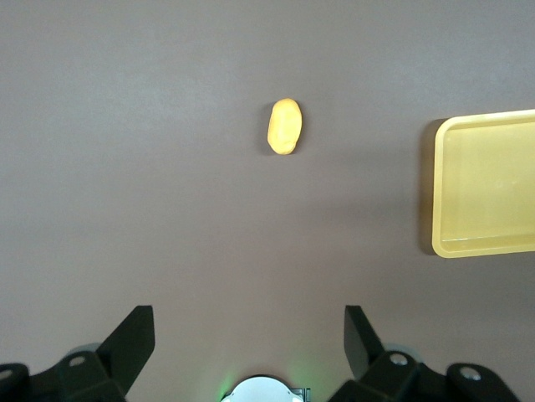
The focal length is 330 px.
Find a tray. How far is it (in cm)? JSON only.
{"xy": [483, 193], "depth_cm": 60.2}
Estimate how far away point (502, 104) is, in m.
0.559
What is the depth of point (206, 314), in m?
0.671
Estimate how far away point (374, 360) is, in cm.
11.3
